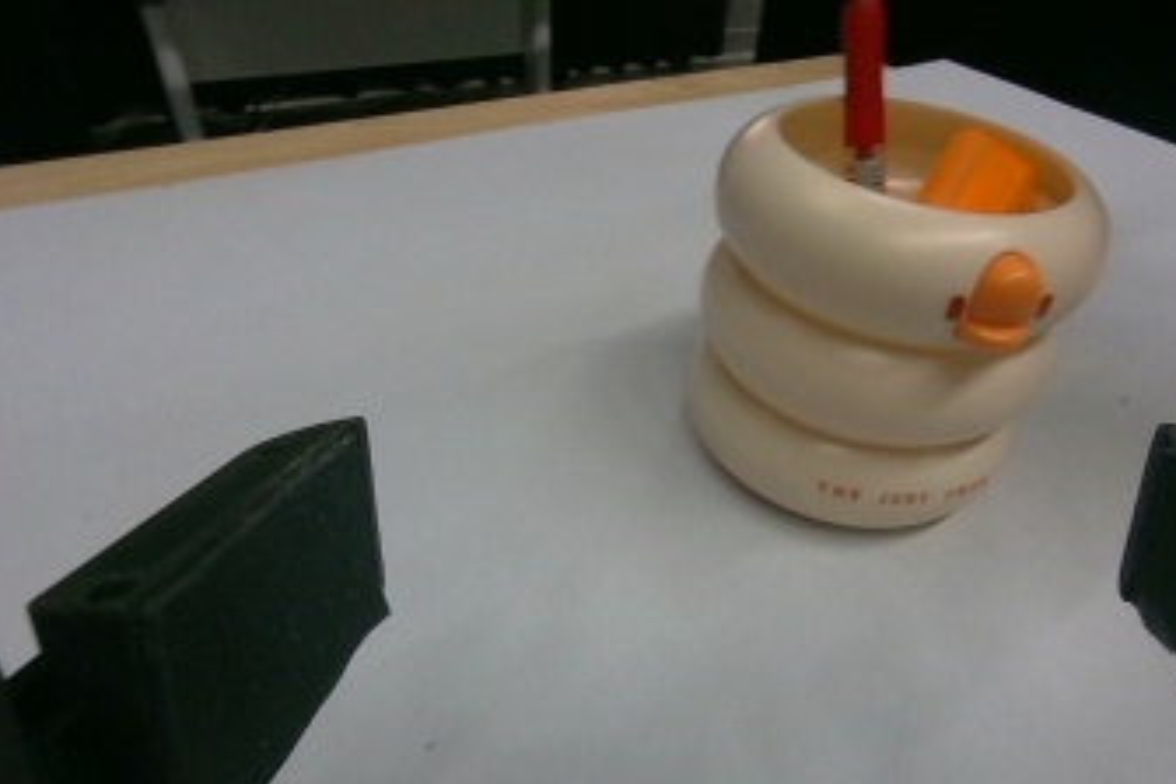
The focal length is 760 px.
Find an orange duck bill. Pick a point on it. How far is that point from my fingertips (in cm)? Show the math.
Where the fingertips would meet: pixel (743, 471), depth ~ 11.4 cm
Orange duck bill: pixel (1002, 295), depth ~ 16.6 cm
Forward = object depth - fingertip depth = 16.6 - 11.4 = 5.2 cm
Right of the fingertips ~ 6.1 cm
Down from the fingertips ~ -3.5 cm
Straight-line distance = sqrt(forward**2 + right**2 + down**2) = sqrt(5.2**2 + 6.1**2 + (-3.5)**2) = 8.7 cm
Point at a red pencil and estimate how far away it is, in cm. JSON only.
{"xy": [866, 85], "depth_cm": 21.5}
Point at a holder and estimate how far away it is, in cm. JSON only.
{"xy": [890, 316], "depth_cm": 17.4}
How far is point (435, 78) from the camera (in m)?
2.047
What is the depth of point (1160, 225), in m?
0.434
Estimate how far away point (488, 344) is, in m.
0.279
